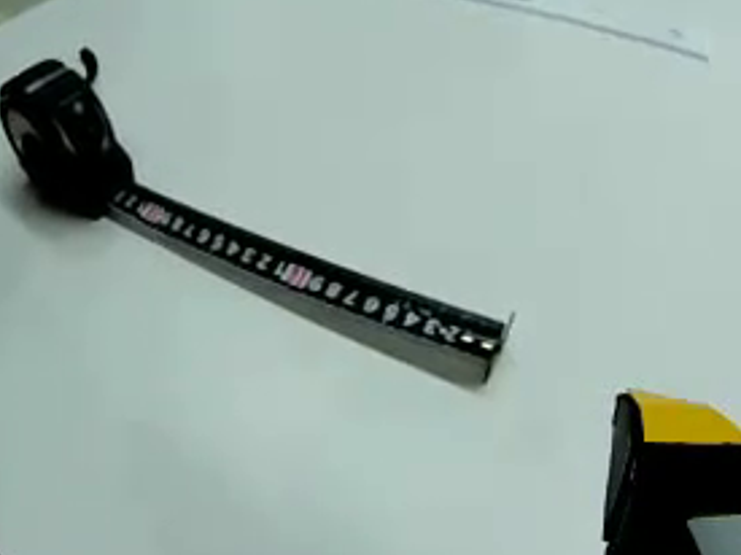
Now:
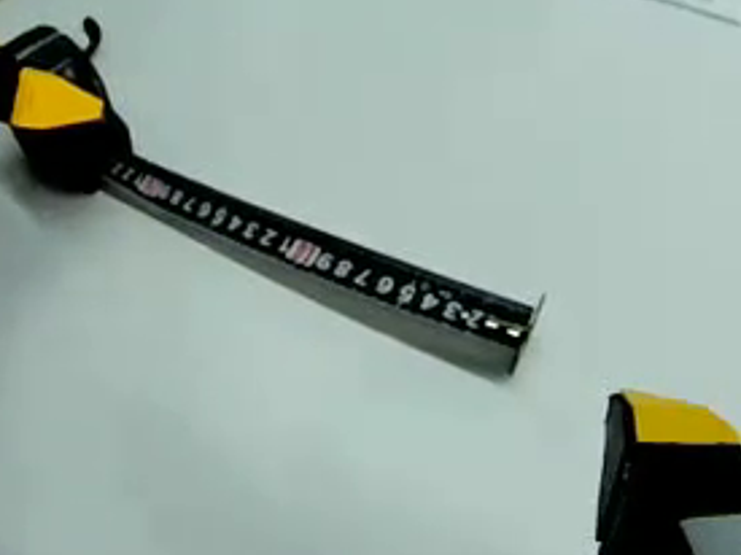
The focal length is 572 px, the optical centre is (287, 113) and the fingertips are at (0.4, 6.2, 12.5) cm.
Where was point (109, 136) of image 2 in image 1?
[113, 165]
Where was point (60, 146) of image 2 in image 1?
[67, 174]
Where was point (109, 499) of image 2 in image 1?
[114, 500]
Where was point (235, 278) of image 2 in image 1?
[231, 298]
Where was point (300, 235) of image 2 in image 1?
[293, 260]
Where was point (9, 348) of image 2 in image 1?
[13, 360]
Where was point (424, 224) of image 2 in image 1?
[406, 250]
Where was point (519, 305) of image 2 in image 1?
[491, 321]
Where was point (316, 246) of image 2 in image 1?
[308, 270]
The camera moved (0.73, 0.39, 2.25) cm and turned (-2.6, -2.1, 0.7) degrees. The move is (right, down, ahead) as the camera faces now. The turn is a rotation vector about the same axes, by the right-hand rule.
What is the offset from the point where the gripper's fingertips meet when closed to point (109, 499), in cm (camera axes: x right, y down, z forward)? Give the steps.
Match in image 1: (114, 500)
Lens distortion: too large to triangulate
Depth by eye ≈ 16.7 cm
Right of the camera ≈ -6.5 cm
Down from the camera ≈ 14.1 cm
From the fingertips = (right, down, depth) - fingertips = (-6.5, 14.1, 16.7) - (0.4, 6.2, 12.5) = (-6.9, 7.9, 4.2) cm
If I closed now, would that point be between the fingertips? no
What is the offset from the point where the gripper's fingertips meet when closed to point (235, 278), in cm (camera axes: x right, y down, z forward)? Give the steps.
Match in image 1: (231, 298)
Lens distortion: small
Corrected for the turn = (231, 298) rotated by (2.6, 2.1, -0.7) degrees = (255, 270)
Parallax in x = 255 - 235 = 20 px
Pixels from centre = 255 - 287 = -32 px
Depth = (focal length × move right - pixels from centre × move ahead) / parallax = (572 × 0.73 - (-32) × 2.25) / 20 = (417.56 - (-72)) / 20 = 489.56 / 20 = 24.5 cm
Right of the camera ≈ -2.3 cm
Down from the camera ≈ 7.3 cm
From the fingertips = (right, down, depth) - fingertips = (-2.3, 7.3, 24.5) - (0.4, 6.2, 12.5) = (-2.7, 1.1, 12.0) cm
If I closed now, would that point be between the fingertips? no
